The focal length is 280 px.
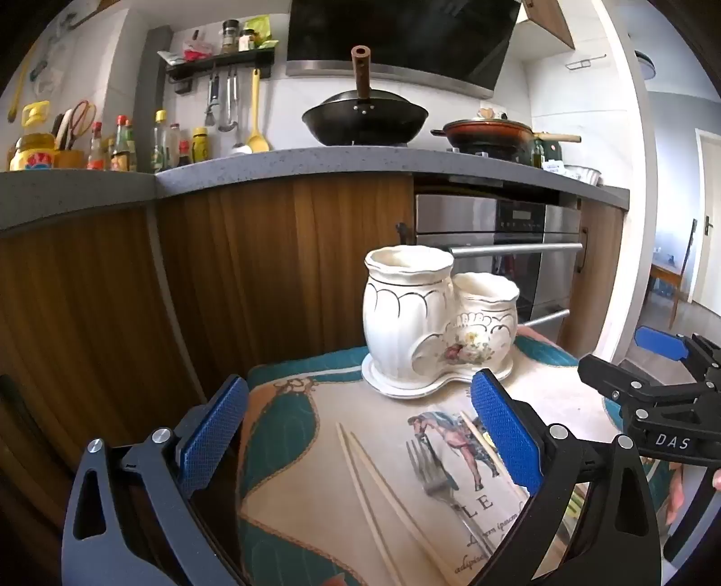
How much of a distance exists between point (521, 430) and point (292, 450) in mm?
219

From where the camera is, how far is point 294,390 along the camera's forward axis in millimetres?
299

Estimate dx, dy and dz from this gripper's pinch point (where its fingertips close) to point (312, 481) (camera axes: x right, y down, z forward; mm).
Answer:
(-41, 120, 64)

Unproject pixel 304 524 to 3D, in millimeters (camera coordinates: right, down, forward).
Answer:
(-42, 171, 154)

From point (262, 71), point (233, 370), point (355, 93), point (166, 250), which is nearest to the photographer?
point (166, 250)

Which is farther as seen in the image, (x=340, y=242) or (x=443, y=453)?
(x=340, y=242)

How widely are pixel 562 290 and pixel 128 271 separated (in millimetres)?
1037

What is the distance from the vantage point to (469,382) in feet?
0.93

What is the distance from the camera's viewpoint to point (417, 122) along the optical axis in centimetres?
64.3

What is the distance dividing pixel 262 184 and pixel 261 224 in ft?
0.22

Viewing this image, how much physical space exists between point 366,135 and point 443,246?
36.1 cm

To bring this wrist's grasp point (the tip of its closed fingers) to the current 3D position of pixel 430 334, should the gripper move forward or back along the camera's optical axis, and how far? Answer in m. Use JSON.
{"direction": "forward", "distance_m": 0.112}

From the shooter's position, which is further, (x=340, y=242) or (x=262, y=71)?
(x=262, y=71)

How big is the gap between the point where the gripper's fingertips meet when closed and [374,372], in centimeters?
17.7

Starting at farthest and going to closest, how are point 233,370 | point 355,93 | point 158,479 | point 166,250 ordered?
point 355,93 → point 233,370 → point 166,250 → point 158,479

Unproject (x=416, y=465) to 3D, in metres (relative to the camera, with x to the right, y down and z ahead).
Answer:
(0.049, 0.147, 0.208)

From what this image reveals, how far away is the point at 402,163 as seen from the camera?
425mm

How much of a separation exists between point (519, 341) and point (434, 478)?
0.27 metres

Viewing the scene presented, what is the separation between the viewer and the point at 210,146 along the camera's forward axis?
0.76 meters

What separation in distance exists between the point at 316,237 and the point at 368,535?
42.5 centimetres

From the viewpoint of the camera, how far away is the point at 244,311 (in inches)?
18.53

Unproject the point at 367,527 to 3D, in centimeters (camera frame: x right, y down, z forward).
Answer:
(0.5, 17.0, 15.4)

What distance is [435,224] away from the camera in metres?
0.51

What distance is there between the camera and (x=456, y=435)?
0.24 meters

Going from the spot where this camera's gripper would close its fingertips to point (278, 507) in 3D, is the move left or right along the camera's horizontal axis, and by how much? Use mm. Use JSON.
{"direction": "left", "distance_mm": 65}

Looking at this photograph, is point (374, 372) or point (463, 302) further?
point (374, 372)

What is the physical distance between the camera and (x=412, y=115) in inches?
23.93
